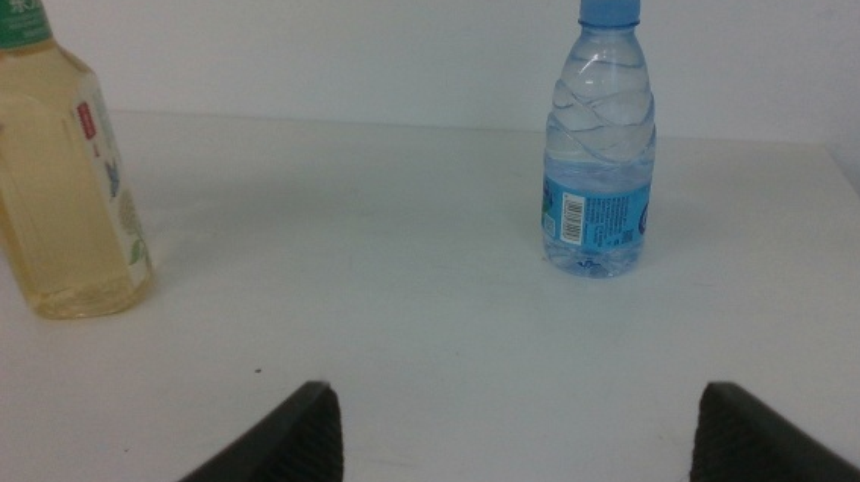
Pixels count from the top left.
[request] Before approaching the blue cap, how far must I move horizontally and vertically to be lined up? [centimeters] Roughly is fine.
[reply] right by 5, up by 6
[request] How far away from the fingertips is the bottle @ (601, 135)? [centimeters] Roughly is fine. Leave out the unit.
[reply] 28
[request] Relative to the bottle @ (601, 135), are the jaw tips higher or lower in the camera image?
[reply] lower
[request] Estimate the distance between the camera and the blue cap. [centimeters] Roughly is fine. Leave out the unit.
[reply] 35
